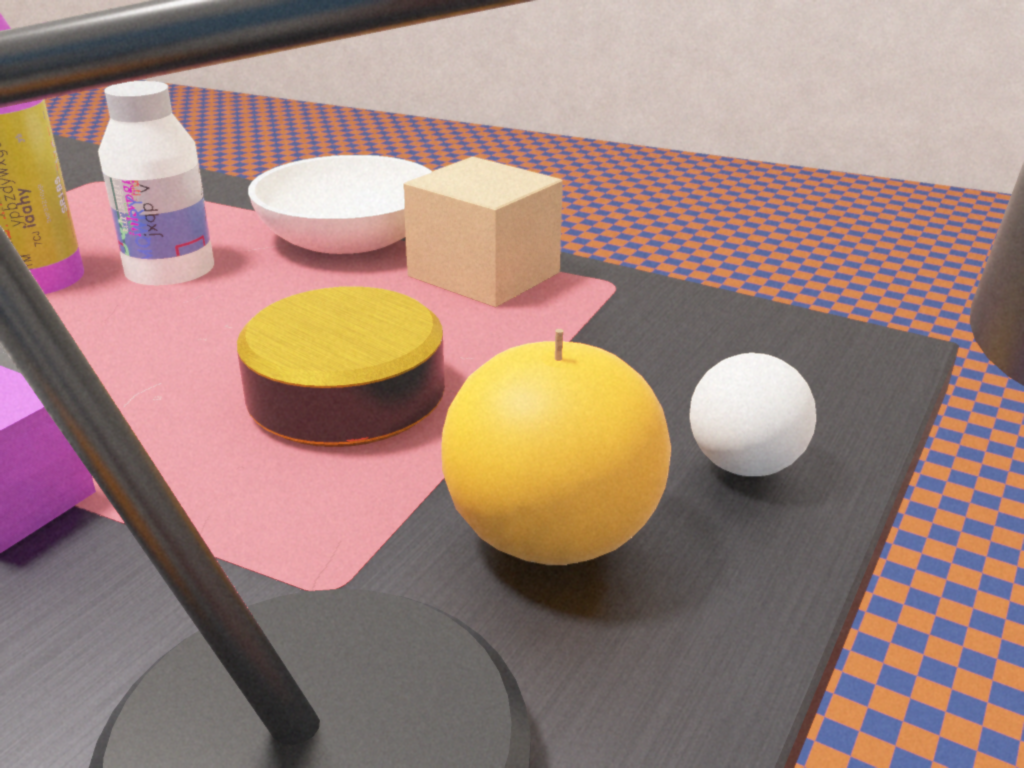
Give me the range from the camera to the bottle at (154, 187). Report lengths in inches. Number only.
19.5
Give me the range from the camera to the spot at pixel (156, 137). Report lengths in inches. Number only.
19.3
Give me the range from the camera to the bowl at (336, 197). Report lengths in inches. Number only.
23.9
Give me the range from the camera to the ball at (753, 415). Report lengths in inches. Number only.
13.7
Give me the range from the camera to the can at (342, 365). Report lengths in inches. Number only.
14.9
